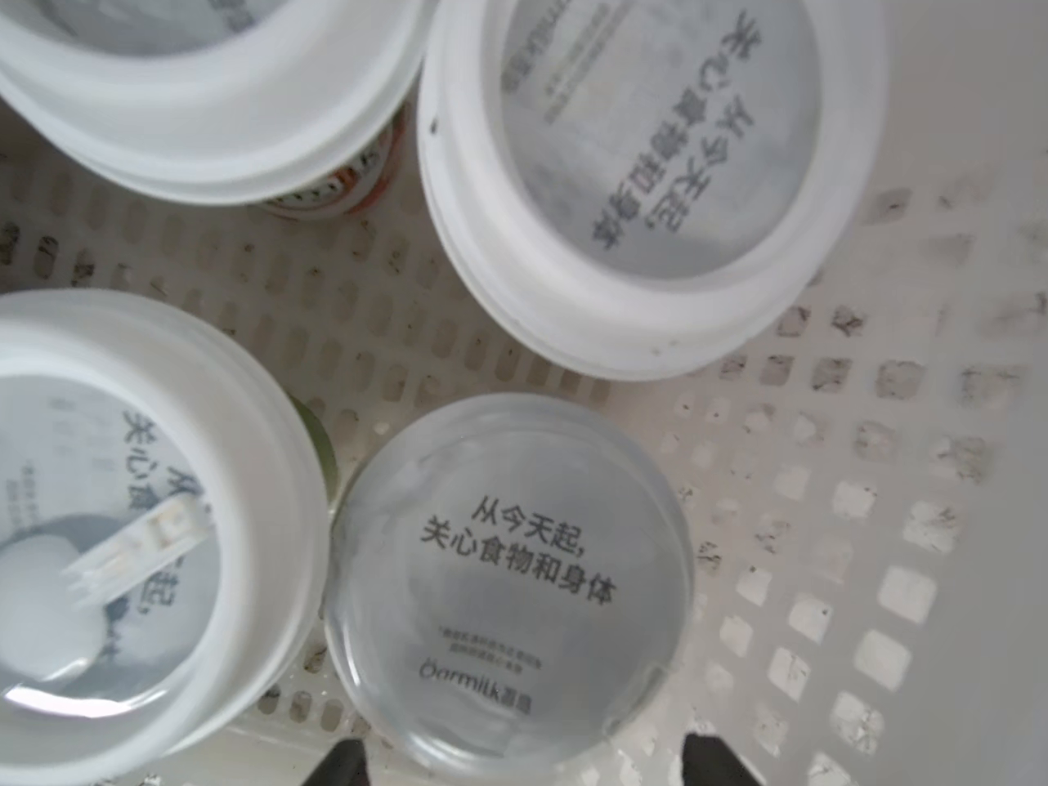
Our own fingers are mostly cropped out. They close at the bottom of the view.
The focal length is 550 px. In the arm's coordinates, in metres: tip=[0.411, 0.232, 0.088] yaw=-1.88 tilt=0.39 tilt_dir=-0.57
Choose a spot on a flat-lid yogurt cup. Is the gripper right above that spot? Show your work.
Flat-lid yogurt cup: pixel (511, 588)
Where the gripper would land: (511, 738)
Error right in the image ≈ 0.001 m
Error up in the image ≈ 0.028 m
Image right, in the arm's axes = (cos(yaw), sin(yaw)) = (cos(-1.88), sin(-1.88)) = (-0.304, -0.953)
Image up, in the arm's axes = (-sin(yaw), cos(yaw)) = (0.953, -0.304)
Move = error right × image right + error up × image up = 0.001 × (-0.304, -0.953) + 0.028 × (0.953, -0.304) = (0.026, -0.009) m
Target = tip + move = (0.411, 0.232) + (0.026, -0.009) = (0.437, 0.223) m
Length of the move = √(0.026² + (-0.009)²) = 0.028 m
Lined up (within 0.02 m)? 0.028 ≥ 0.02, so no
